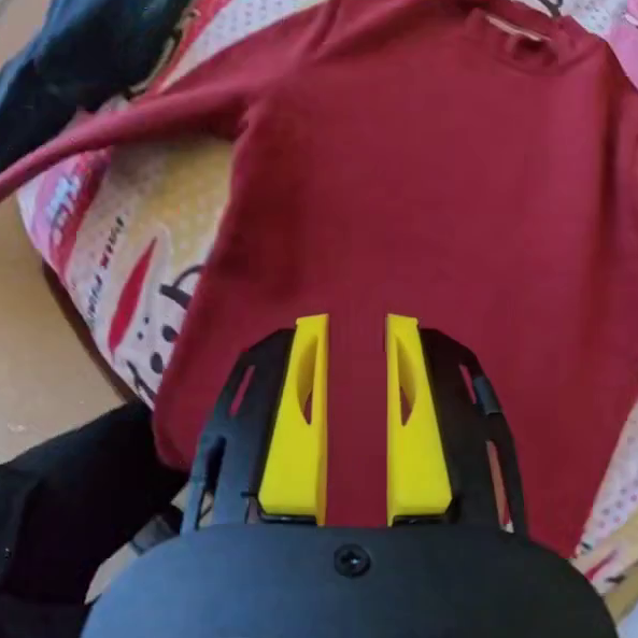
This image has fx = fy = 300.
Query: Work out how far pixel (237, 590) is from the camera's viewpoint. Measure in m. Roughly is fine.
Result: 0.04 m
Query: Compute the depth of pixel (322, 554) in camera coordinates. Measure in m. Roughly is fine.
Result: 0.04 m
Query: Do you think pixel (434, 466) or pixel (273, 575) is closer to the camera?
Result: Pixel (273, 575)
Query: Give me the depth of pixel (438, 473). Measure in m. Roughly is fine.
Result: 0.06 m
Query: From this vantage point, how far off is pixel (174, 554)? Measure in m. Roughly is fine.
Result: 0.04 m
